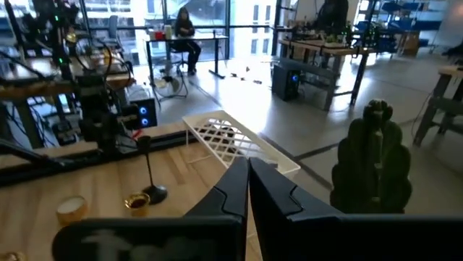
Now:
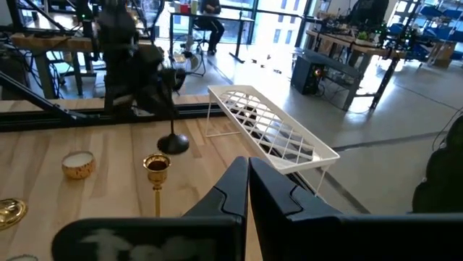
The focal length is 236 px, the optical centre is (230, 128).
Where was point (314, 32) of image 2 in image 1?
[286, 41]
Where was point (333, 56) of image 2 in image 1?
[307, 60]
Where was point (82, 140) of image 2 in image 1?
[72, 184]
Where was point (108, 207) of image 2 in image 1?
hidden
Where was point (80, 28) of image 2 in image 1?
[59, 72]
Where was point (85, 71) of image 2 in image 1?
[68, 110]
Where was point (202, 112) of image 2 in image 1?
[182, 140]
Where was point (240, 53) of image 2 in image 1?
[219, 69]
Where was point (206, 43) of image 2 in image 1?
[185, 64]
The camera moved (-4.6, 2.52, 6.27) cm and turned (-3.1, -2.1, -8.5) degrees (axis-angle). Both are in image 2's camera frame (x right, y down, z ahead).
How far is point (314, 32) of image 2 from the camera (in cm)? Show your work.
In image 1: (286, 41)
Lens distortion: small
With the camera's turn undone = (286, 41) rotated by (3.1, 2.1, 8.5) degrees = (310, 35)
Disparity in x = 310 - 314 = -4 px, too small to triangulate
Estimated depth ≈ 355.4 cm
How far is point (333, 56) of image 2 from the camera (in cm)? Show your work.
In image 1: (307, 60)
Lens distortion: small
With the camera's turn undone = (307, 60) rotated by (3.1, 2.1, 8.5) degrees = (328, 58)
Disparity in x = 328 - 333 = -5 px, too small to triangulate
Estimated depth ≈ 356.3 cm
